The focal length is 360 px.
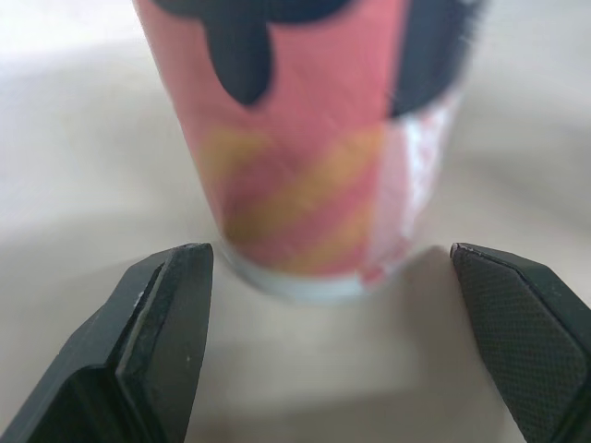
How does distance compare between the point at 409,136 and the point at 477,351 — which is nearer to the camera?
the point at 409,136

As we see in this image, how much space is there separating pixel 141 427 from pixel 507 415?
0.257 ft

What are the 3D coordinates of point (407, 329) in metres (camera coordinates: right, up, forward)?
(0.028, -0.027, 0.092)

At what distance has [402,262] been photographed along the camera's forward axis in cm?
10.2

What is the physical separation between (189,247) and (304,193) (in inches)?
1.22

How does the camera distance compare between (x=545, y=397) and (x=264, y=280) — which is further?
(x=264, y=280)

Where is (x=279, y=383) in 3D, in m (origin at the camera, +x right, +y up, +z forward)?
(-0.004, -0.037, 0.085)

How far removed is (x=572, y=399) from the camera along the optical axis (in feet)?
0.194

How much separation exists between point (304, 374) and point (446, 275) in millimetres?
47

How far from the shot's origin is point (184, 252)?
0.258ft

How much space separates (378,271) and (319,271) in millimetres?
16

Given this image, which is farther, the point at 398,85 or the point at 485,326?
the point at 485,326

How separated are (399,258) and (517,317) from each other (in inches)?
1.37

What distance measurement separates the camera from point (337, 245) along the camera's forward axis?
0.078 metres

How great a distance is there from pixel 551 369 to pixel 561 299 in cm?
1.2

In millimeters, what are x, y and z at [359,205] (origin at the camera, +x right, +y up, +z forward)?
(12, 3, 69)

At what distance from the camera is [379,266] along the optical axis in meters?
0.091

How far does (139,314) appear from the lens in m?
0.062

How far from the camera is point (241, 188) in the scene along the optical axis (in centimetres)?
7.3

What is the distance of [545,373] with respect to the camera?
0.064m

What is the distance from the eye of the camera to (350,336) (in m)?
0.091
